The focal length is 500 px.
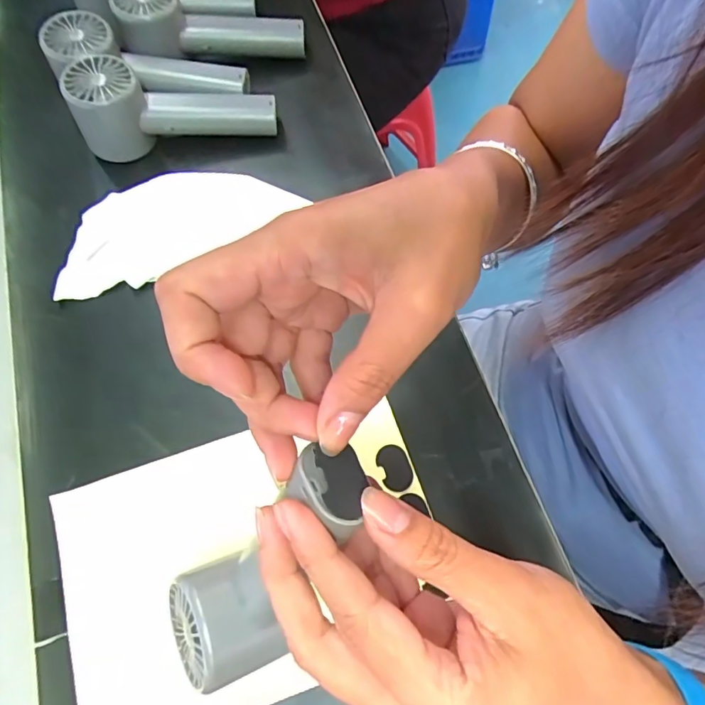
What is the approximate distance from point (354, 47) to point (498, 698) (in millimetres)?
708

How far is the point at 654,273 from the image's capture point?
7.67 inches

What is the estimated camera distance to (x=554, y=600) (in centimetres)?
16.3

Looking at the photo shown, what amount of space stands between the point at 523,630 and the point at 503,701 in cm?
2.1

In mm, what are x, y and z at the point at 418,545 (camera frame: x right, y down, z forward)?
(22, 63, 163)

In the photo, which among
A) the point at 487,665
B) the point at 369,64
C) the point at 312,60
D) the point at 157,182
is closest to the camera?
the point at 487,665

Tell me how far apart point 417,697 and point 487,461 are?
0.610 ft

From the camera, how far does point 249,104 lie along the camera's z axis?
1.306ft

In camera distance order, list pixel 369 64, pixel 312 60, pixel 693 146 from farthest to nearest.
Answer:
pixel 369 64, pixel 312 60, pixel 693 146

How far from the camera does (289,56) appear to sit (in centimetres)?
44.5

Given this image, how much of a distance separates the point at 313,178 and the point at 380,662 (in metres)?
0.36

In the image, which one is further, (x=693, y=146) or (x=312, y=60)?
(x=312, y=60)

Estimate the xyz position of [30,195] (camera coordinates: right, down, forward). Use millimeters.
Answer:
(-262, -128, 404)

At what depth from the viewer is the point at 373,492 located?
16.7 cm

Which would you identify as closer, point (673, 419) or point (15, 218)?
point (673, 419)

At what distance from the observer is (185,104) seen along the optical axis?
1.289 ft

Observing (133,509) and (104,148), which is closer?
(133,509)

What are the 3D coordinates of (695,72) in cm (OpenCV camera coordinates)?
(12.0, -9.8, 17.3)

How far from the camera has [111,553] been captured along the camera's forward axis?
0.30m

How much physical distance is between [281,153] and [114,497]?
0.974 feet

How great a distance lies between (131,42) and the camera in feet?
1.32

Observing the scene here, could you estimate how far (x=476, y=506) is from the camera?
31.3cm

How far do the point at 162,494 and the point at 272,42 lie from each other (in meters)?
0.38
